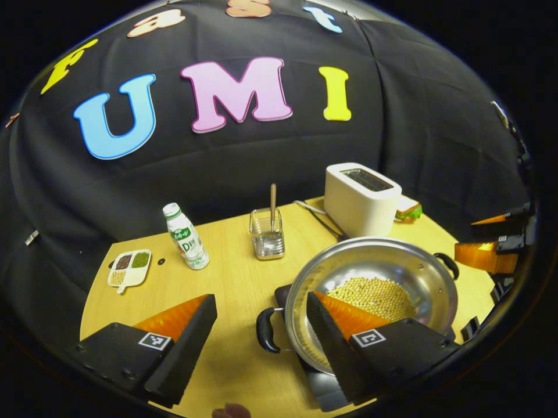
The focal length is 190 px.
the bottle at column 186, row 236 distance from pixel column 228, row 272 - 14.4 cm
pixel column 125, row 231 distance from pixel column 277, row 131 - 74.2 cm
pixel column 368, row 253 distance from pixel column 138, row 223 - 75.2 cm
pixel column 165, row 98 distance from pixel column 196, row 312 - 65.8 cm
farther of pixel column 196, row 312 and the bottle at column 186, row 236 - the bottle at column 186, row 236
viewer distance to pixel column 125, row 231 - 55.2 cm
